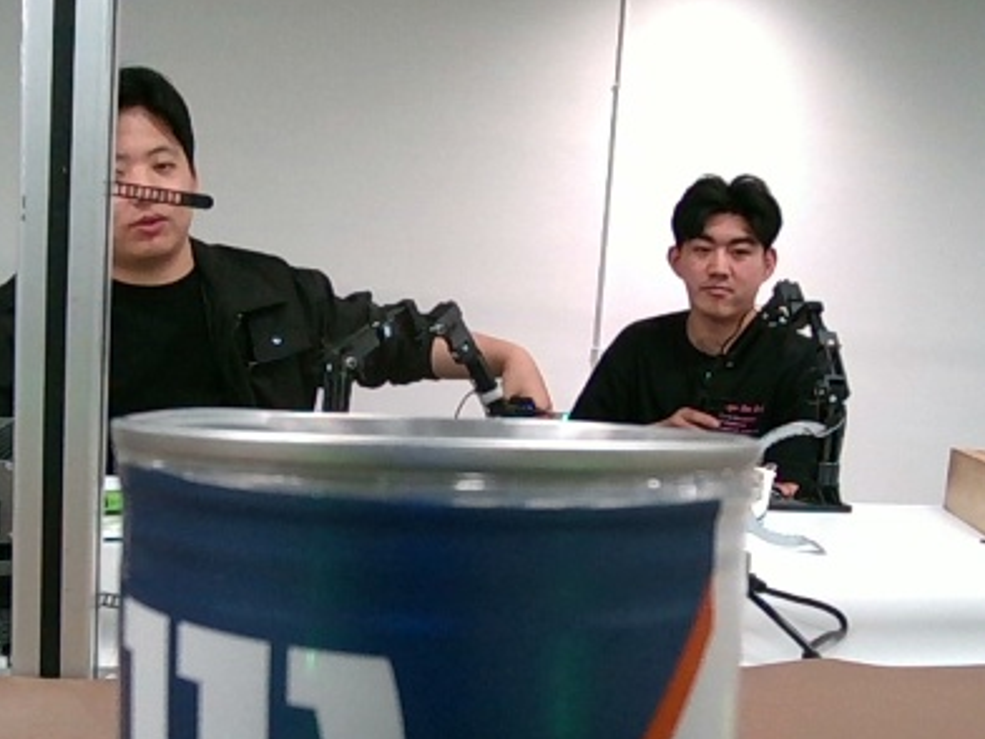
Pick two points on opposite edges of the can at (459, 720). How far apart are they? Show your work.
Physical span ~ 6.3 cm
Edges: (121, 720), (732, 720)
Apparent span = 732 - 121 = 611 px
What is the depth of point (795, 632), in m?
0.714
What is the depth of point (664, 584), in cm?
9.2
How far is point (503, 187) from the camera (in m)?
3.428
